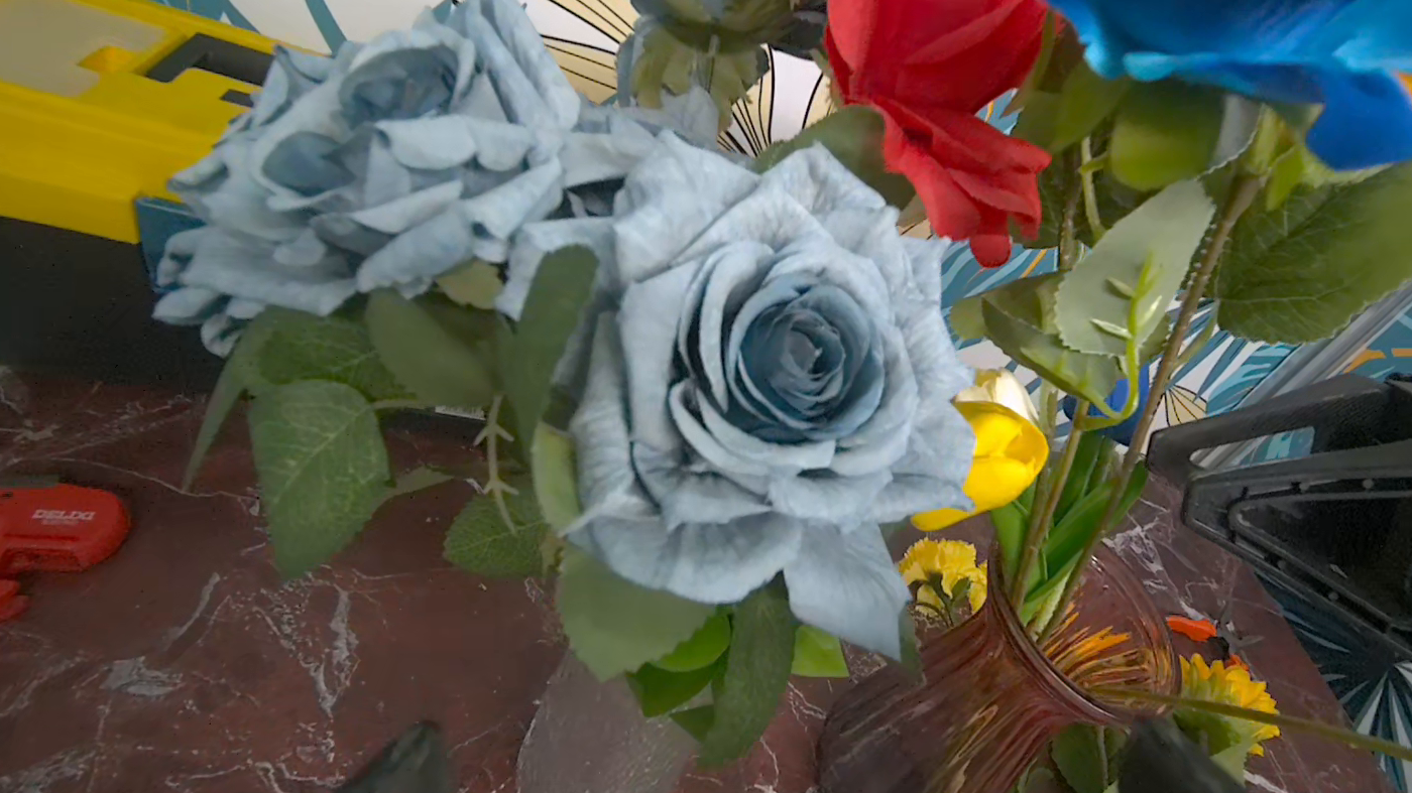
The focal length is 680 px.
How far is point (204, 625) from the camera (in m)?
0.365
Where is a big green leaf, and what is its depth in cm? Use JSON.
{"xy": [311, 419], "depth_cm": 15.3}
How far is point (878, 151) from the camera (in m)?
0.158
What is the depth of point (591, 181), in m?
0.149
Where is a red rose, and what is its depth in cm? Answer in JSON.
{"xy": [937, 16], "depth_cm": 16.3}
